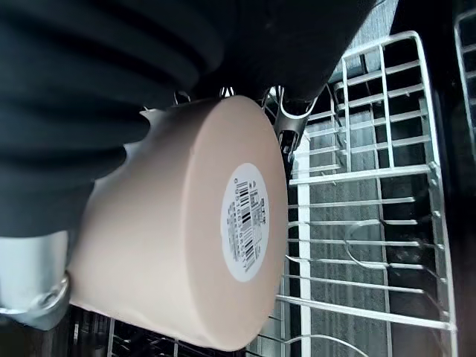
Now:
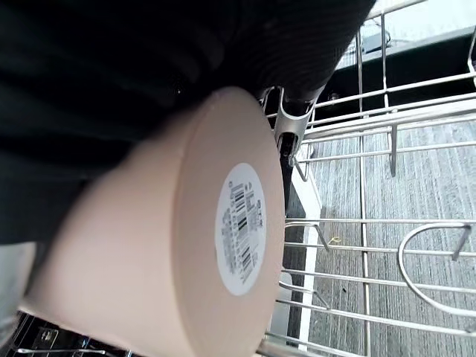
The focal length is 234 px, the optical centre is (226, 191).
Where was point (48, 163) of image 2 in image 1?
on the gripper
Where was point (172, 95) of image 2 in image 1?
on the gripper
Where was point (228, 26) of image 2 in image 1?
on the gripper
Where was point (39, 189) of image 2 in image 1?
on the gripper
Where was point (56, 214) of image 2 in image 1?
on the gripper
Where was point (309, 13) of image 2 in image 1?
on the gripper
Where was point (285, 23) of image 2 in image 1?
on the gripper
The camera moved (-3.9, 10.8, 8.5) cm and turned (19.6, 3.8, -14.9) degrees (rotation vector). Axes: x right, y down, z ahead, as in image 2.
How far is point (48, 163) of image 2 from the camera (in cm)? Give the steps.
Same point in image 1: it moves with the camera, so can't triangulate
Depth ≈ 4.8 cm
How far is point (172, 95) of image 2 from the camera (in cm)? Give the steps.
Same point in image 1: it moves with the camera, so can't triangulate
Depth ≈ 6.0 cm
